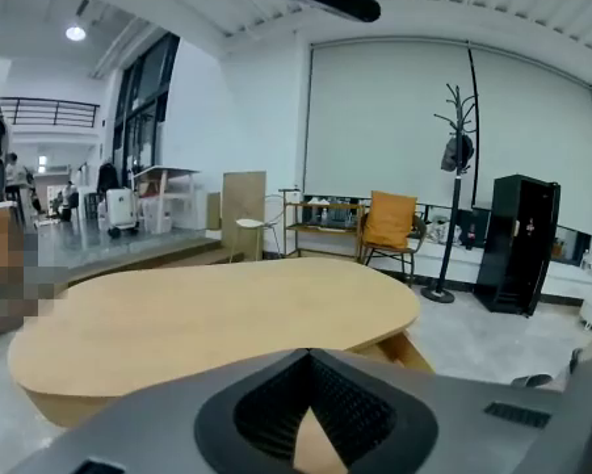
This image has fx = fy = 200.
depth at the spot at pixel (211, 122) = 2380 mm.
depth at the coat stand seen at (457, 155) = 1217 mm.
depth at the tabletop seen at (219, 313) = 381 mm.
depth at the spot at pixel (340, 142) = 1970 mm.
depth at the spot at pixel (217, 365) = 241 mm.
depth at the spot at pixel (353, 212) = 2062 mm.
